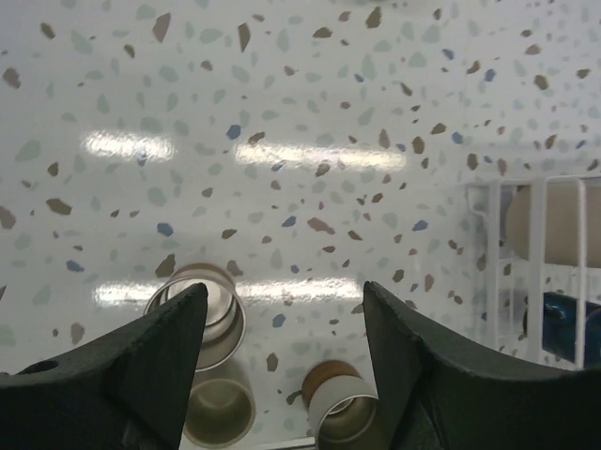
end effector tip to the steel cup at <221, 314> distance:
9.4 inches
